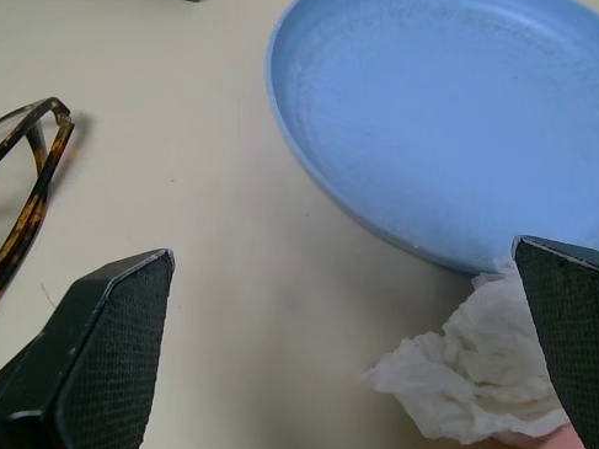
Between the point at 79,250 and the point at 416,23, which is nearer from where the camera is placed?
the point at 79,250

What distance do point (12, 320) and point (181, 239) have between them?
6.4 cm

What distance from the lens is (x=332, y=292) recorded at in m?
0.183

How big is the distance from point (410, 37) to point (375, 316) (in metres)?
0.171

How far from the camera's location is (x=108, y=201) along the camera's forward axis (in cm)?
19.5

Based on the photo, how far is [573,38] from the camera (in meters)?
0.275

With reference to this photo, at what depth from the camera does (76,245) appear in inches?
7.13

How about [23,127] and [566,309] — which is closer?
[566,309]

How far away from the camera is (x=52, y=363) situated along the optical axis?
6.1cm

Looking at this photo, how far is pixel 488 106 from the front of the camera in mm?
250

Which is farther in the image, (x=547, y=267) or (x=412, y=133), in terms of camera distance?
(x=412, y=133)

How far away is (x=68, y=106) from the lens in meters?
0.220

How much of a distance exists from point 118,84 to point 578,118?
0.765 feet

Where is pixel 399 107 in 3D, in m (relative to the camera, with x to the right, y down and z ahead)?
(0.049, -0.058, 0.242)

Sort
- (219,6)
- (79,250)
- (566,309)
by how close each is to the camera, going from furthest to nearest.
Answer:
1. (219,6)
2. (79,250)
3. (566,309)

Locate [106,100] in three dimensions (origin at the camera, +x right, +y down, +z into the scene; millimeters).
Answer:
(-90, -58, 227)

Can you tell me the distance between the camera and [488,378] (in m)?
0.142

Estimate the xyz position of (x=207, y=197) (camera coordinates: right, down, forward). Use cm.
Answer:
(-3.8, -1.1, 20.2)

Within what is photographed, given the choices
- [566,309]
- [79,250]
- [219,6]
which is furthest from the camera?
[219,6]

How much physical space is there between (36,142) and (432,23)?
21.8cm

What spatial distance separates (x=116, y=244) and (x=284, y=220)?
66 mm

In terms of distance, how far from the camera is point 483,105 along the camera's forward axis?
0.821 feet

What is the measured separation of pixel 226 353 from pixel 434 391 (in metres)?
0.069
